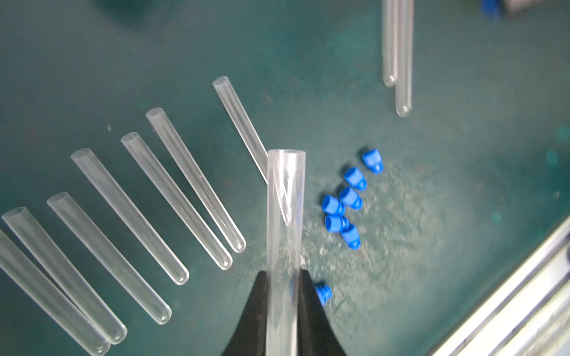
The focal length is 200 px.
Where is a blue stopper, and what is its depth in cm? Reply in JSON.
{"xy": [349, 197], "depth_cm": 19.0}
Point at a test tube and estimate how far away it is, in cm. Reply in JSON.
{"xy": [84, 157], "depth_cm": 18.8}
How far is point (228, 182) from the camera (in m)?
0.194
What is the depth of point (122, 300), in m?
0.190
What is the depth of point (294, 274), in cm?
8.4
